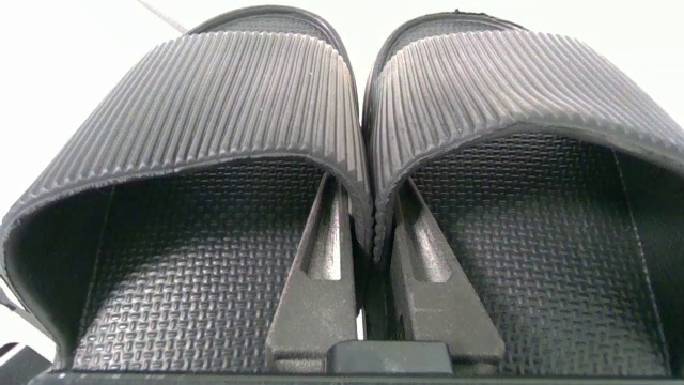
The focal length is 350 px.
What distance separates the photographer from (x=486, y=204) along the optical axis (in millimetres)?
111

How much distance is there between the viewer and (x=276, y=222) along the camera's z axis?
11.0 centimetres

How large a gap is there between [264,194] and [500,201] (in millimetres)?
78

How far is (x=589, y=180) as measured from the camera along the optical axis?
0.116 metres

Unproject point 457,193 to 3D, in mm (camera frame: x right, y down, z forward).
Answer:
(39, 1, 114)

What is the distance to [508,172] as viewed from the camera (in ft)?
0.391

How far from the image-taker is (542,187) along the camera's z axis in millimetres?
119

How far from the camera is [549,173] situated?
4.67 inches

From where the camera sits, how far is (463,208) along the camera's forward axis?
11.1cm

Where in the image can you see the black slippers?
(214, 127)

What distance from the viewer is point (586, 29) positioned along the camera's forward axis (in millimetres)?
317

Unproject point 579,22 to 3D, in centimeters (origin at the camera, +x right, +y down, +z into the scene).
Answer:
(22.3, -15.7, 32.2)

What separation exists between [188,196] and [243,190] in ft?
0.058
